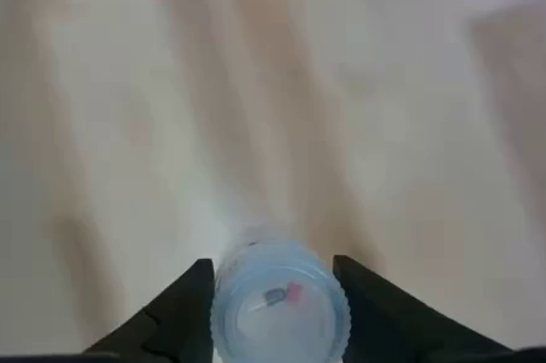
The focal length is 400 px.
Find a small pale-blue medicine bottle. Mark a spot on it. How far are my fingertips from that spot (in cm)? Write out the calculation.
Where the fingertips would meet: at (269, 278), depth ≈ 11.0 cm
Small pale-blue medicine bottle: at (277, 315), depth ≈ 8.3 cm
Ahead = object depth - fingertip depth = 8.3 - 11.0 = -2.7 cm
Right of the fingertips ≈ 0.0 cm
Down from the fingertips ≈ 0.3 cm
Distance = sqrt(ahead^2 + right^2 + down^2) = sqrt((-2.7)^2 + 0.0^2 + 0.3^2) = 2.7 cm
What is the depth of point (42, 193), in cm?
28.4
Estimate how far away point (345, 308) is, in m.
0.086
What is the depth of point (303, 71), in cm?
24.2
